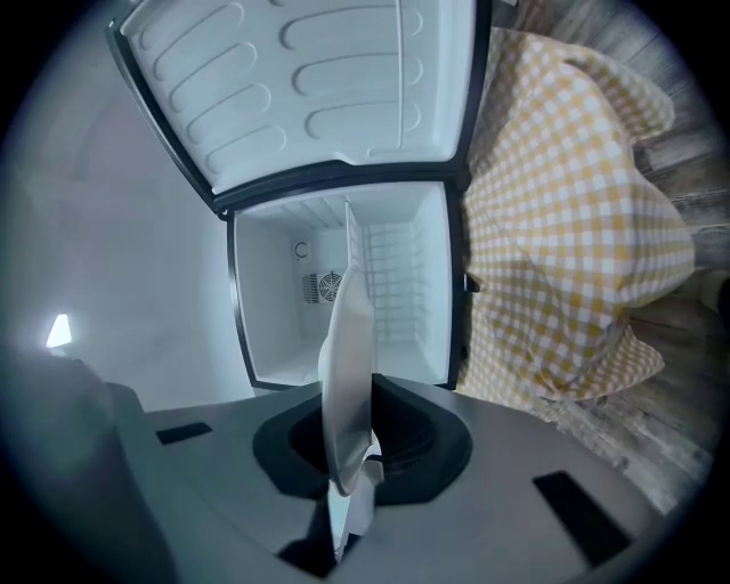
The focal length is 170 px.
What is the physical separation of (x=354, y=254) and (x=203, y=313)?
65.72 inches

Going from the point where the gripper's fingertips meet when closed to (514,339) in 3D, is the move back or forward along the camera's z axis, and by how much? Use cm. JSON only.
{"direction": "forward", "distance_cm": 6.9}

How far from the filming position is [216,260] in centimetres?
113.9

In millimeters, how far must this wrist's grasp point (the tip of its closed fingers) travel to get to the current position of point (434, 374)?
288

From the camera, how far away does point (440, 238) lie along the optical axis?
297 millimetres

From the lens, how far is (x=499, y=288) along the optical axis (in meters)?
0.211

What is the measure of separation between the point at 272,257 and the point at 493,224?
47.8 centimetres

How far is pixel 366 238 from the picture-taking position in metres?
0.486

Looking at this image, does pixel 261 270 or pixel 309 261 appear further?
pixel 309 261

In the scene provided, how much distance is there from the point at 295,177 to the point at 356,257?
0.199m

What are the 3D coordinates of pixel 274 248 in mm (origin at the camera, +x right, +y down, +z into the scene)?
(-242, -119, 425)

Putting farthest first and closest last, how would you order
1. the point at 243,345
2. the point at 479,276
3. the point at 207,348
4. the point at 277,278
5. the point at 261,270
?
the point at 207,348 → the point at 277,278 → the point at 261,270 → the point at 243,345 → the point at 479,276

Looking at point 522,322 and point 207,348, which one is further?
point 207,348

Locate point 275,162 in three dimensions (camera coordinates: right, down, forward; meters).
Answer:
(-0.131, -0.192, 0.203)

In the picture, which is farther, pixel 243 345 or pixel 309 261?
pixel 309 261

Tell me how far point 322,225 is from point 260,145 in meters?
0.268

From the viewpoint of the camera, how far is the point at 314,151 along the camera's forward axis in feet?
0.643

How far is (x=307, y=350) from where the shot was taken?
0.480 metres

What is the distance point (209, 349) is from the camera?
4.120 ft

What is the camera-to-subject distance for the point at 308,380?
13.24 inches

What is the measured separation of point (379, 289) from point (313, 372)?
0.933ft

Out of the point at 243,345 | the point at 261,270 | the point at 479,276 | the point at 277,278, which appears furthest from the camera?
the point at 277,278

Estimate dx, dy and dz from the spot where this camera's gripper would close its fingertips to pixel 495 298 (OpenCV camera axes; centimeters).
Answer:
(19.9, -4.5, 11.2)

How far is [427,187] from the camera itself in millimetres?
269

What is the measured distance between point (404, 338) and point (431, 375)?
0.190 metres

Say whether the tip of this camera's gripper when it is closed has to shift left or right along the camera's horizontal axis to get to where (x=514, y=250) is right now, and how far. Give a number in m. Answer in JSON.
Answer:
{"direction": "right", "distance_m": 0.193}

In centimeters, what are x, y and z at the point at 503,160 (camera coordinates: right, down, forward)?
(17.7, -16.8, 15.2)
